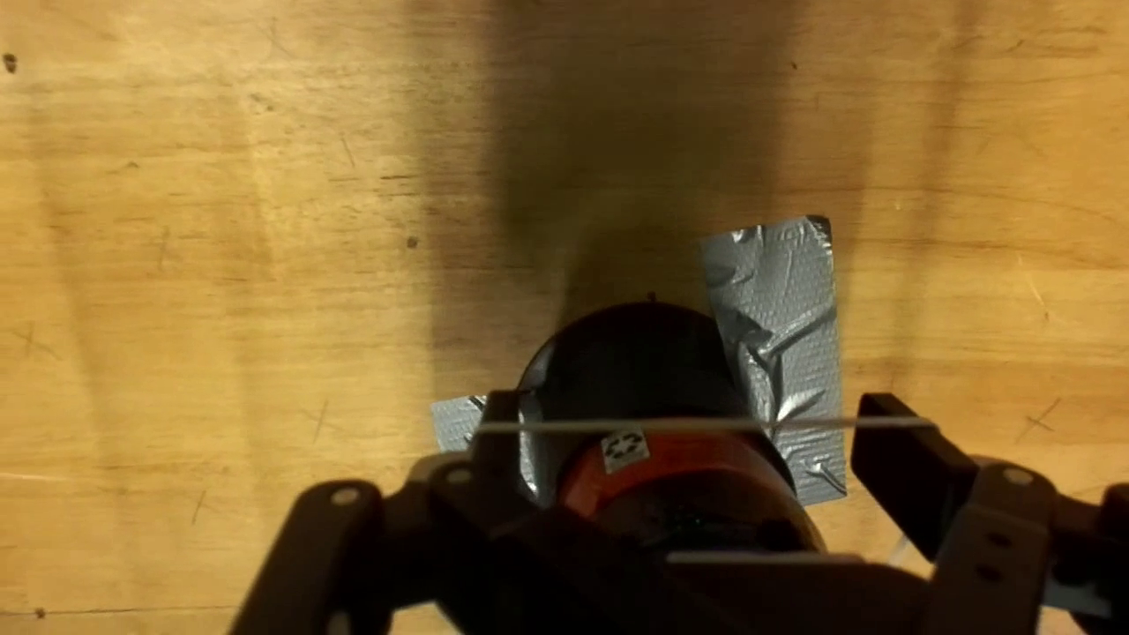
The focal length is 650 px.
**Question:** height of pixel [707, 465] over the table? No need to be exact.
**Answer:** It's 9 cm up.

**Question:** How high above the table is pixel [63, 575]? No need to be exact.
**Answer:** It's 0 cm up.

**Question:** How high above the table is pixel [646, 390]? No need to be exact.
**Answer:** Its height is 5 cm.

